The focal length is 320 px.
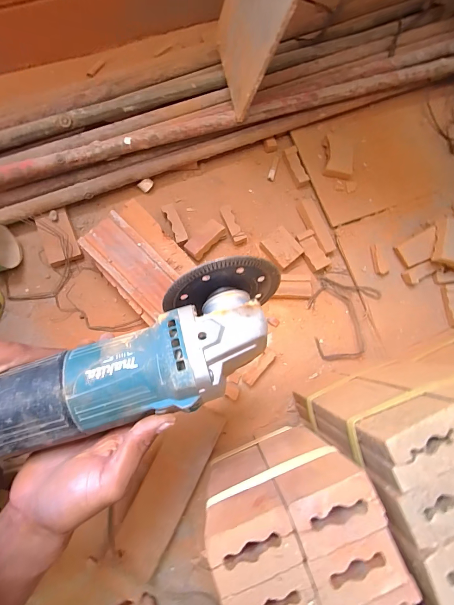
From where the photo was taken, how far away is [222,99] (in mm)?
487

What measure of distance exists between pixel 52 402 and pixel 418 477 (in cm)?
25.6

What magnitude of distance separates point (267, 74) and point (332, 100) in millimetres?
110

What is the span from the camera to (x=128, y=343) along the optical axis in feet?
0.717

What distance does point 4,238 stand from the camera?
1.447ft

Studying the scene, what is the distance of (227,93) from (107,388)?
0.476 metres

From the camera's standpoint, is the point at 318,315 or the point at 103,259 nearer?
the point at 103,259

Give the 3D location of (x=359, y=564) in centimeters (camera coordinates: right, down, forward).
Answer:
(9.2, 18.2, 21.9)

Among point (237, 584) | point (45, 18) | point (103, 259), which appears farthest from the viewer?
point (45, 18)

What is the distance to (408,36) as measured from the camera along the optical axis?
0.529m

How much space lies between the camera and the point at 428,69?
498mm

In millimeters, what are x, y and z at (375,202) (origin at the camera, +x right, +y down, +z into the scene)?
(238, -161, 509)

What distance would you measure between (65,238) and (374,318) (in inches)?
18.10

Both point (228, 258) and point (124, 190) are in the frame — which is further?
point (124, 190)

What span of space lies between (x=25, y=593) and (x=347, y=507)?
0.224 m

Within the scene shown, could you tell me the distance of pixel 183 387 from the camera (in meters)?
0.206

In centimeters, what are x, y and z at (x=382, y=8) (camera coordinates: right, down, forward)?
(26.4, -49.9, 53.6)

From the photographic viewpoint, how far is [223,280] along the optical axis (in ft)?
0.808

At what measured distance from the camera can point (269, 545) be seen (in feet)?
0.711

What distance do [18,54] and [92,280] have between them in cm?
37.1

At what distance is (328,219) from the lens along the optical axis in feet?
1.617

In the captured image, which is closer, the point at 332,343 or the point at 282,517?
the point at 282,517

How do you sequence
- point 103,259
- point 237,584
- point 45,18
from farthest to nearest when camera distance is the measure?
point 45,18, point 103,259, point 237,584
